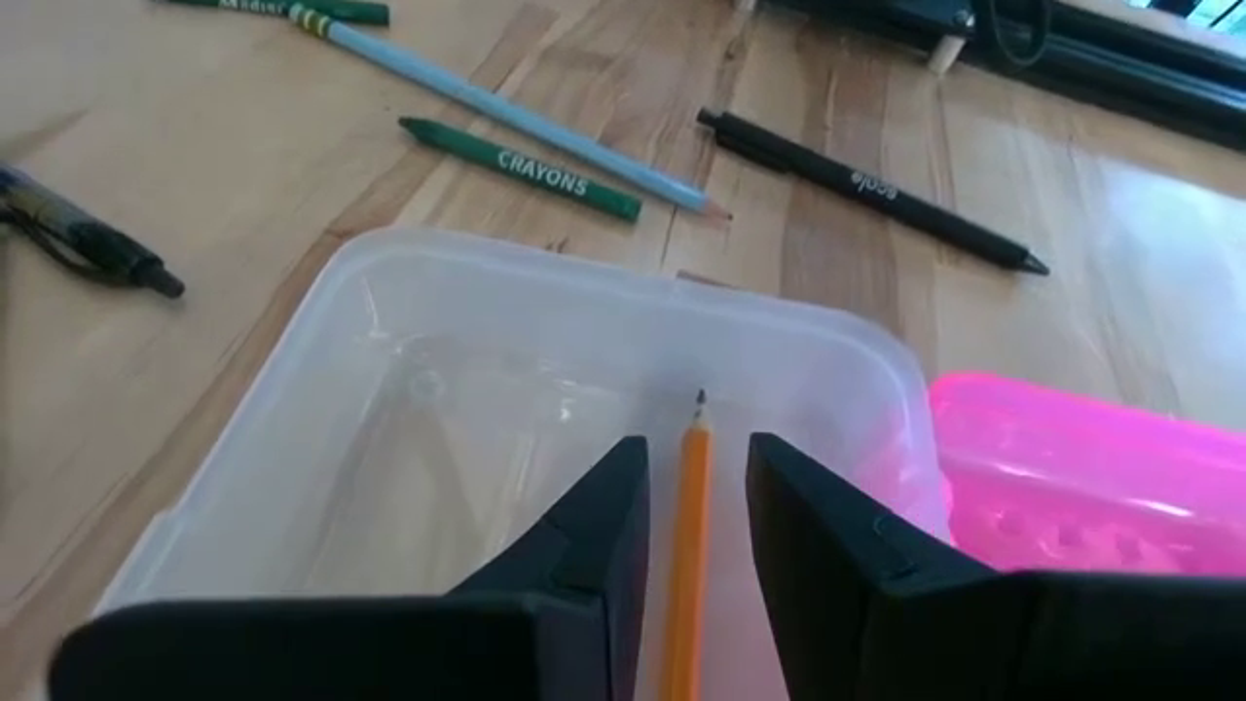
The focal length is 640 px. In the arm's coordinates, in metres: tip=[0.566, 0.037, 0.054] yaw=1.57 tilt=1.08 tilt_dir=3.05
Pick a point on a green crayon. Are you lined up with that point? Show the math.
Green crayon: pixel (435, 135)
Going straight down, the gripper lands at: (642, 566)
Gap right in the picture: about -0.073 m
Gap up in the picture: about 0.136 m
Picture right, in the arm's axes = (cos(yaw), sin(yaw)) = (cos(1.57), sin(1.57)) = (0.001, 1.000)
Picture up, in the arm's axes = (-sin(yaw), cos(yaw)) = (-1.000, 0.001)
Move = gap right * picture right + gap up * picture up = -0.073 * (0.001, 1.000) + 0.136 * (-1.000, 0.001) = (-0.136, -0.073) m
Target = tip + move = (0.566, 0.037) + (-0.136, -0.073) = (0.430, -0.036) m
Distance to move = sqrt((-0.136)^2 + (-0.073)^2) = 0.154 m
Lined up (within 0.02 m)? 0.154 >= 0.02, so no
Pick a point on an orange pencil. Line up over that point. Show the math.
Orange pencil: pixel (682, 661)
Going straight down, the gripper lands at: (642, 566)
Gap right in the picture: about 0.008 m
Gap up in the picture: about -0.020 m
Picture right, in the arm's axes = (cos(yaw), sin(yaw)) = (cos(1.57), sin(1.57)) = (0.001, 1.000)
Picture up, in the arm's axes = (-sin(yaw), cos(yaw)) = (-1.000, 0.001)
Move = gap right * picture right + gap up * picture up = 0.008 * (0.001, 1.000) + (-0.020) * (-1.000, 0.001) = (0.020, 0.008) m
Target = tip + move = (0.566, 0.037) + (0.020, 0.008) = (0.586, 0.045) m
Distance to move = sqrt(0.020^2 + 0.008^2) = 0.022 m
Lined up before moving (within 0.02 m)? 0.022 >= 0.02, so no
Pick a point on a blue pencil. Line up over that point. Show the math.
Blue pencil: pixel (598, 152)
Going straight down, the gripper lands at: (642, 566)
Gap right in the picture: about -0.018 m
Gap up in the picture: about 0.143 m
Picture right, in the arm's axes = (cos(yaw), sin(yaw)) = (cos(1.57), sin(1.57)) = (0.001, 1.000)
Picture up, in the arm's axes = (-sin(yaw), cos(yaw)) = (-1.000, 0.001)
Move = gap right * picture right + gap up * picture up = -0.018 * (0.001, 1.000) + 0.143 * (-1.000, 0.001) = (-0.143, -0.018) m
Target = tip + move = (0.566, 0.037) + (-0.143, -0.018) = (0.423, 0.019) m
Distance to move = sqrt((-0.143)^2 + (-0.018)^2) = 0.144 m
Lined up before moving (within 0.02 m)? 0.144 >= 0.02, so no
